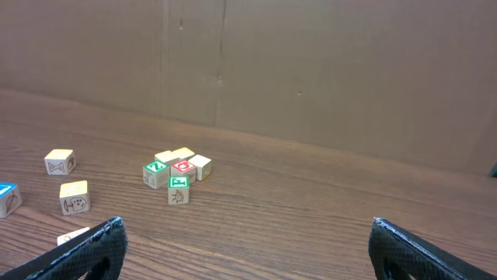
Would you say the green-topped cube at (178,187) is left or right of the gripper? Answer: Left.
What's the left-right separation from the fingertips to the pale yellow block at (183,152)? Answer: Left: 11.7 centimeters.
Along the gripper's pointing direction, would the green-topped cube at (178,187) lie beyond a 12 centimeters advance? (yes/no) Answer: Yes.
